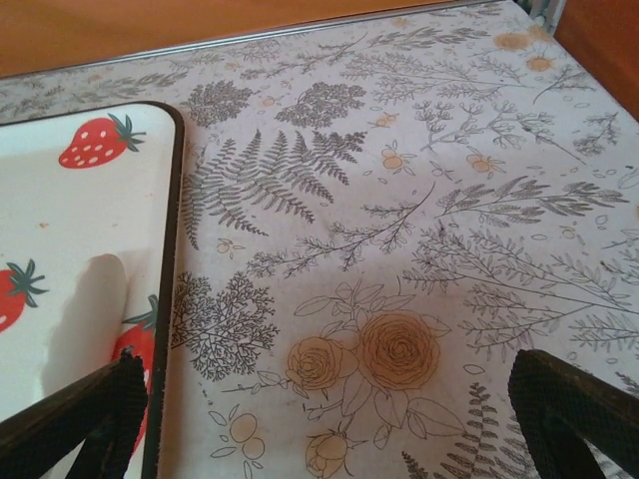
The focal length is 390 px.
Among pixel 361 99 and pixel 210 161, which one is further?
pixel 361 99

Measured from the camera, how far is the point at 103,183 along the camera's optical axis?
270mm

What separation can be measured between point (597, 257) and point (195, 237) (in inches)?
9.04

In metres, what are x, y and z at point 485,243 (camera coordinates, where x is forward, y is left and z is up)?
(0.219, -0.093, 0.000)

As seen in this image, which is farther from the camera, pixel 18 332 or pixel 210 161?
pixel 210 161

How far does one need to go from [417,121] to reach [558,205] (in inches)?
4.42

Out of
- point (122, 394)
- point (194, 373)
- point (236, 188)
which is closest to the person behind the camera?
point (122, 394)

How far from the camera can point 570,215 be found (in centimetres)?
22.5

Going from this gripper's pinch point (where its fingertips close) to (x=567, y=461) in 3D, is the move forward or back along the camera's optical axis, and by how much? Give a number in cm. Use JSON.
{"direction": "back", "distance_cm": 1.7}

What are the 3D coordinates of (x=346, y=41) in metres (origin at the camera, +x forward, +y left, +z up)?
(0.362, -0.024, 0.189)

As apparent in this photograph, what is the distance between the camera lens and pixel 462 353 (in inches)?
7.26

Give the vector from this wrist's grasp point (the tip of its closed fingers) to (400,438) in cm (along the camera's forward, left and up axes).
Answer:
(7.0, -3.2, -5.2)

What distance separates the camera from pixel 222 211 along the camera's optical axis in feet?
0.821

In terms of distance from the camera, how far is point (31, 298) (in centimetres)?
21.9

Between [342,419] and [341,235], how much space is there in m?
0.102

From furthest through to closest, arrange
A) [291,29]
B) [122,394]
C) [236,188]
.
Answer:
[291,29] → [236,188] → [122,394]

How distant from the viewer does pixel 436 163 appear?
25.9cm

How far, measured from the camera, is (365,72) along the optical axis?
12.98 inches

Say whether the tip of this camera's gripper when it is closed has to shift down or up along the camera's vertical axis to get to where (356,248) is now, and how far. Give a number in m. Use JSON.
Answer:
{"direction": "up", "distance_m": 0.029}

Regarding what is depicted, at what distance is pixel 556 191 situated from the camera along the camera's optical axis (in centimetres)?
23.7

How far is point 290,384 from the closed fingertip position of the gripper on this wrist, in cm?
9.5

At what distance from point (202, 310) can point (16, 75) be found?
1.176ft

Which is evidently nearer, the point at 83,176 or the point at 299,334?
the point at 299,334

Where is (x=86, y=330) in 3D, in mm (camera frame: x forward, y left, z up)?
(180, 110, -41)

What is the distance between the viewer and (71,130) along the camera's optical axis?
0.982 ft

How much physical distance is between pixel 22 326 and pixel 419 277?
0.217 meters

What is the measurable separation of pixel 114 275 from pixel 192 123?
0.504ft
